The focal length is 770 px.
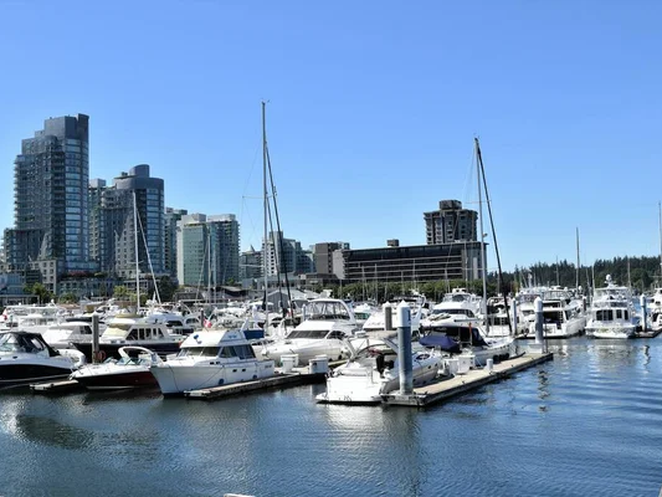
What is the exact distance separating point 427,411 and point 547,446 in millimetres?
6440

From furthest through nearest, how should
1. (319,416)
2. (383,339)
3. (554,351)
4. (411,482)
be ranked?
(554,351)
(383,339)
(319,416)
(411,482)

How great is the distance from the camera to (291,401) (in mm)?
32881

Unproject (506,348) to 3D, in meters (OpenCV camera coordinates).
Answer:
(10.98, 6.28, 48.29)

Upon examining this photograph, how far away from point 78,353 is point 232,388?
16.5 meters

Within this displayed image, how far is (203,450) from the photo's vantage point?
78.0 feet

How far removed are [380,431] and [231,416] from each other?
6.82 metres

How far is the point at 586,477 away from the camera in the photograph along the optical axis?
64.3ft

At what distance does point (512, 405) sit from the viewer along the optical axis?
30893mm

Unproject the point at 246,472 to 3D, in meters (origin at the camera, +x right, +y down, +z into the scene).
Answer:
(-2.29, 6.09, 20.78)

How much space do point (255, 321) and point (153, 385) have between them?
32440 millimetres

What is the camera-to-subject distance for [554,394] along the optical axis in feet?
111

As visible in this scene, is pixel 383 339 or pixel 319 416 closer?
pixel 319 416

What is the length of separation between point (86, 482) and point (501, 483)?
10.9 metres

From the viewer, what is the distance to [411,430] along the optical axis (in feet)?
84.7

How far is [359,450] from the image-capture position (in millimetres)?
22955

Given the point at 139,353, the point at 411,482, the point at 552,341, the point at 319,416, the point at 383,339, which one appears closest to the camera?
the point at 411,482

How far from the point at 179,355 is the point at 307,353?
405 inches

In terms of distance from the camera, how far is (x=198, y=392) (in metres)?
33.4

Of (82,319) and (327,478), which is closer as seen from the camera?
(327,478)

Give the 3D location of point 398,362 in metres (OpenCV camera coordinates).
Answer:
(2.80, 4.75, 32.08)

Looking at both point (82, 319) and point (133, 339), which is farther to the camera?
point (82, 319)

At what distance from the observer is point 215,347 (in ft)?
117
